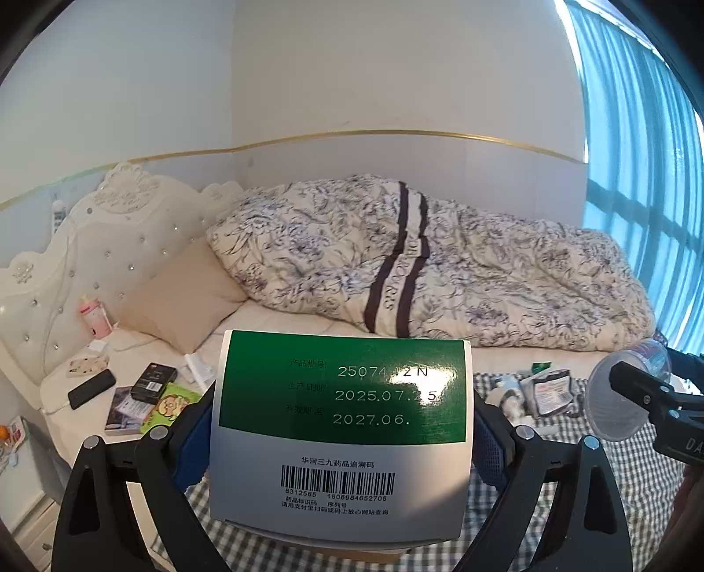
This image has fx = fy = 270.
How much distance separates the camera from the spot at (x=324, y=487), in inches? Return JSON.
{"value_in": 2.9}
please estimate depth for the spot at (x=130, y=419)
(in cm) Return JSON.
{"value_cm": 38.8}
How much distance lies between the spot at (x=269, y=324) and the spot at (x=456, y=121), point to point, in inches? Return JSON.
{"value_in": 48.2}
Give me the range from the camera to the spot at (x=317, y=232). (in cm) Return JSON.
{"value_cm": 88.4}
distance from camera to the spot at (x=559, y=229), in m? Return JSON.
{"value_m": 0.758}
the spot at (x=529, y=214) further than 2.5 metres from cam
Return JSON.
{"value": false}
